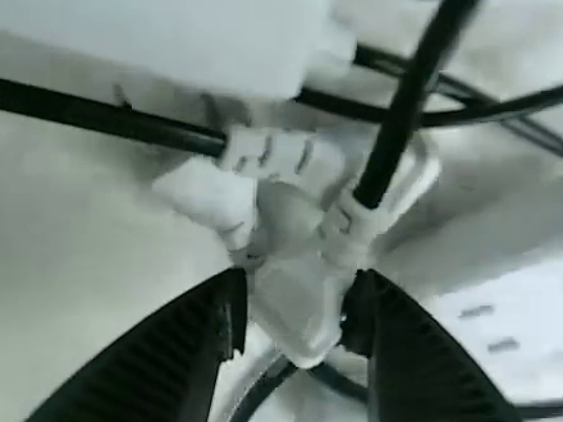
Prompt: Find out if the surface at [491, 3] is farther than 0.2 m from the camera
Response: No

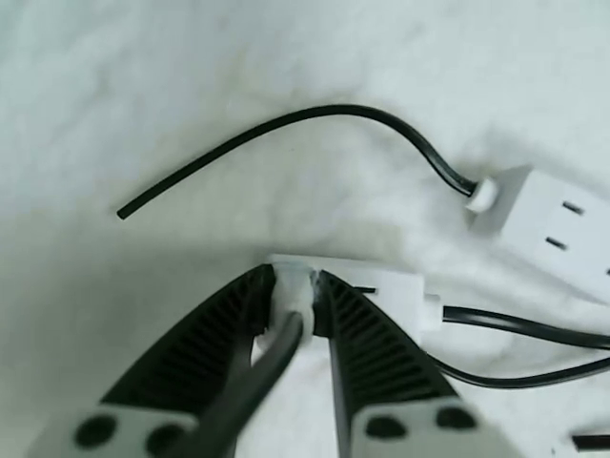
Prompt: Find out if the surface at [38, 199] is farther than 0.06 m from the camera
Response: Yes

